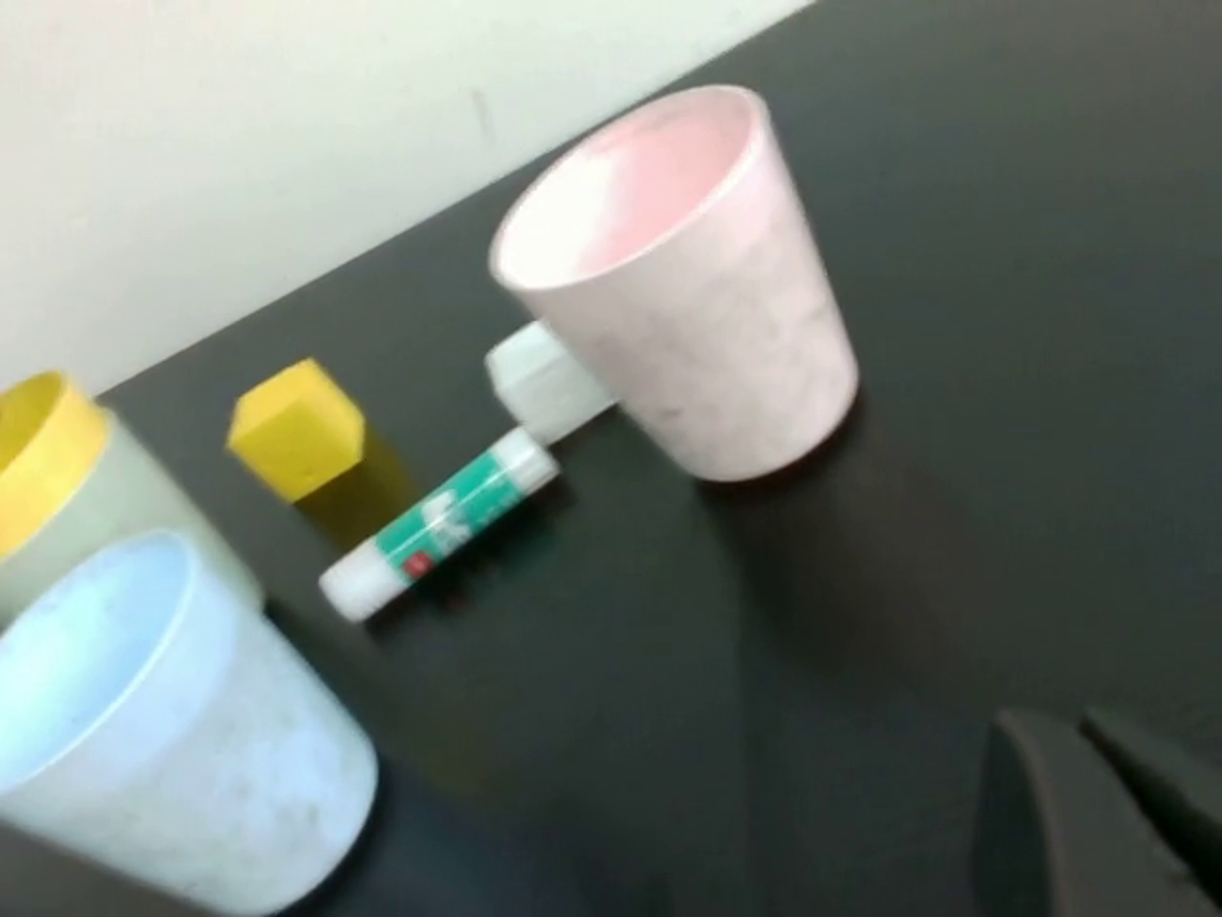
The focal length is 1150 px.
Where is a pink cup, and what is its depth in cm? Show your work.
Position in the image: (678, 287)
Opposite edges: (603, 384), (797, 197)
Span in the image = √((797 - 603)² + (384 - 197)²) = 269 px
Actual span ≈ 6.0 cm
Distance from the camera = focal length × actual span / span in the image = 1150 × 6.0 / 269 = 25.7 cm
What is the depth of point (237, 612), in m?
0.252
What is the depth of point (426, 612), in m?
0.326
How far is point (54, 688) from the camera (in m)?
0.273
